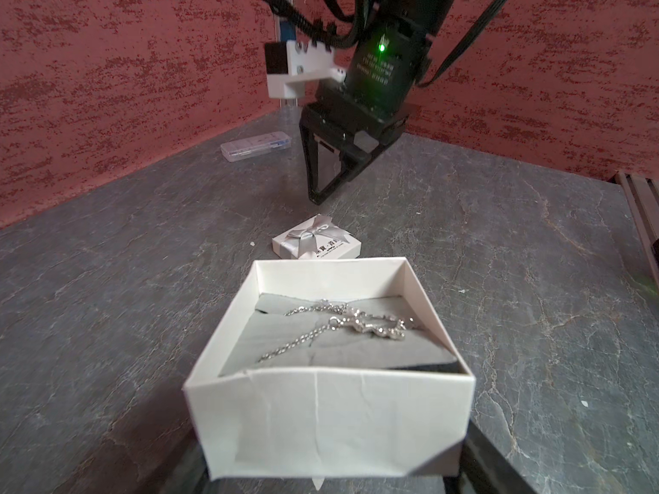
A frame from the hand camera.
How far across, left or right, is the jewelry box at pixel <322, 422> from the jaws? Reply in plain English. Just about 2 mm left.
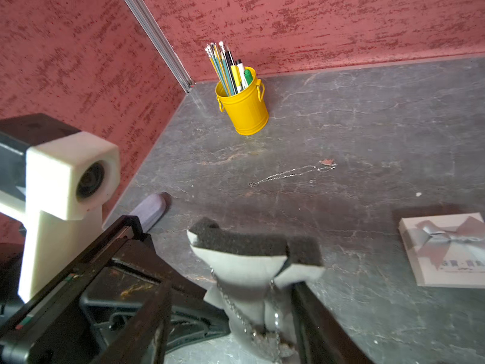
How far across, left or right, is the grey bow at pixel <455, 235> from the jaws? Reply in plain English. Just about 261 mm right.
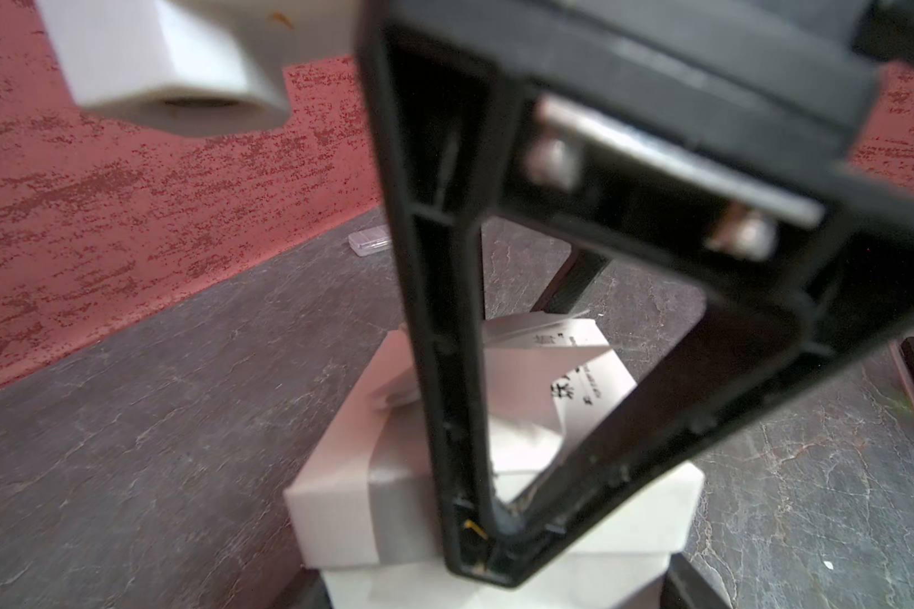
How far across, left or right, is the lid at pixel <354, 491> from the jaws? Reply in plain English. Just about 25 mm left.
